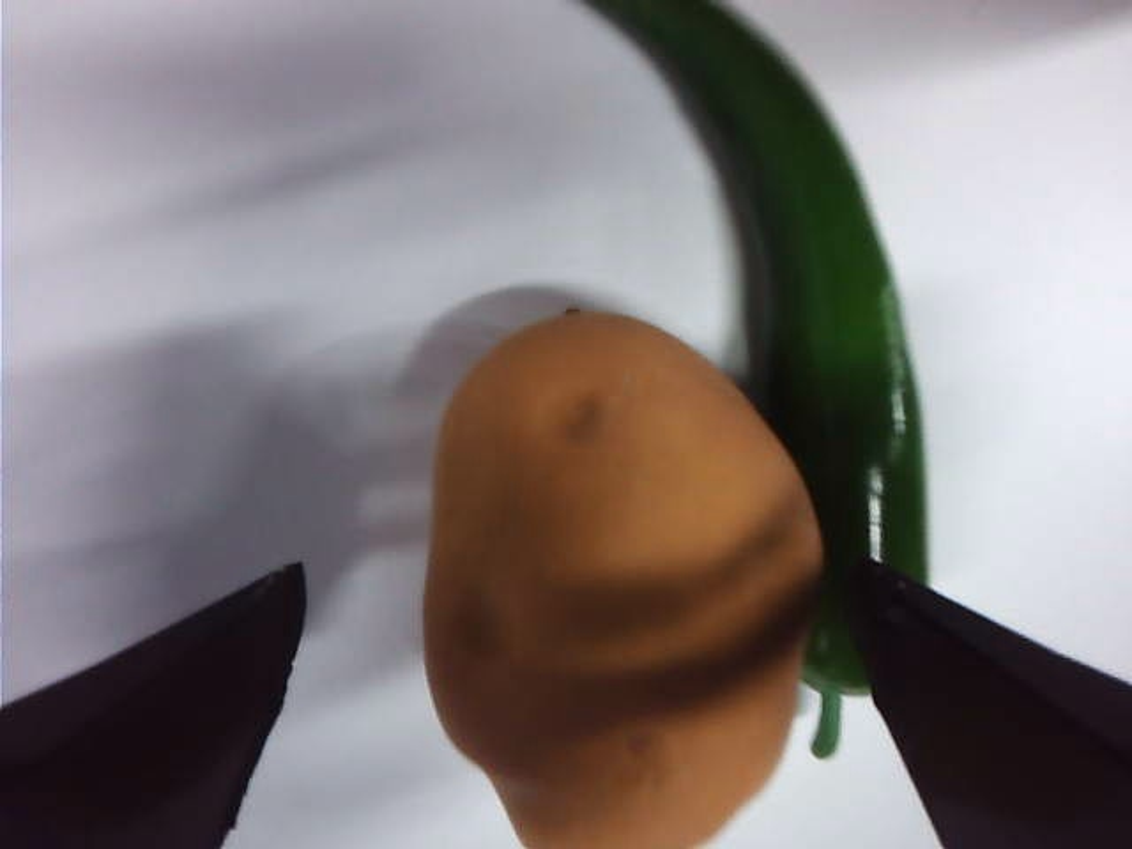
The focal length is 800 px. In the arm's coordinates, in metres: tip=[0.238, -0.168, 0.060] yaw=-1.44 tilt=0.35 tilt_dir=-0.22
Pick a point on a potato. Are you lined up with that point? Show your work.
Potato: pixel (619, 586)
Spot straight below the gripper: (579, 588)
Error right in the picture: about 0.004 m
Error up in the picture: about 0.005 m
Picture right, in the arm's axes = (cos(yaw), sin(yaw)) = (cos(-1.44), sin(-1.44)) = (0.130, -0.991)
Picture up, in the arm's axes = (-sin(yaw), cos(yaw)) = (0.991, 0.130)
Move = error right * picture right + error up * picture up = 0.004 * (0.130, -0.991) + 0.005 * (0.991, 0.130) = (0.005, -0.003) m
Target = tip + move = (0.238, -0.168) + (0.005, -0.003) = (0.243, -0.171) m
Length of the move = sqrt(0.005^2 + (-0.003)^2) = 0.006 m
Lined up (within 0.02 m)? 0.006 < 0.02, so yes
